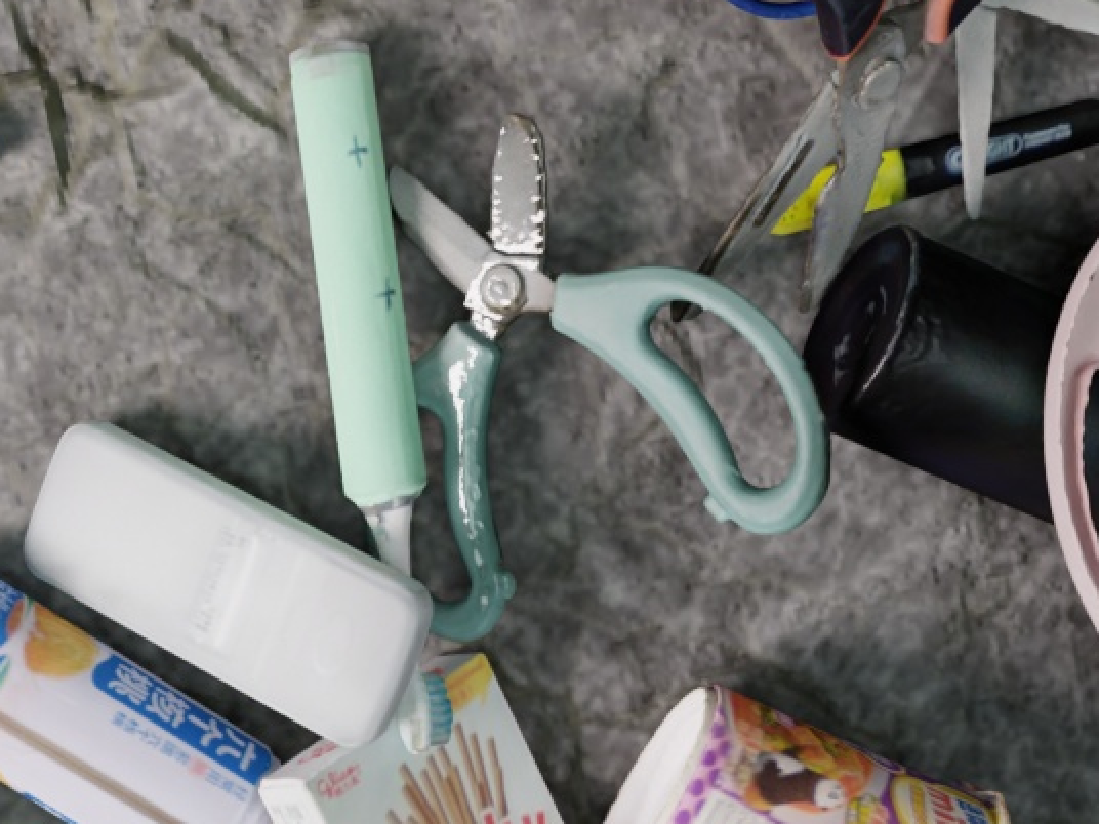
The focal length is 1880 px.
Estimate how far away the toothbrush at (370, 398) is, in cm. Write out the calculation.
Edges: (330, 46), (420, 753)
Real size parallel to the image plane ≈ 22.2 cm
Size in the image = √((420 - 330)² + (753 - 46)²) = 713 px
Depth = focal length × real size / size in the image = 1880 × 22.2 / 713 = 58.5 cm
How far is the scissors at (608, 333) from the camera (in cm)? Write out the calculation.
Edges: (505, 119), (502, 614)
Real size parallel to the image plane ≈ 15.3 cm
Size in the image = √((505 - 502)² + (614 - 119)²) = 495 px
Depth = focal length × real size / size in the image = 1880 × 15.3 / 495 = 58.1 cm
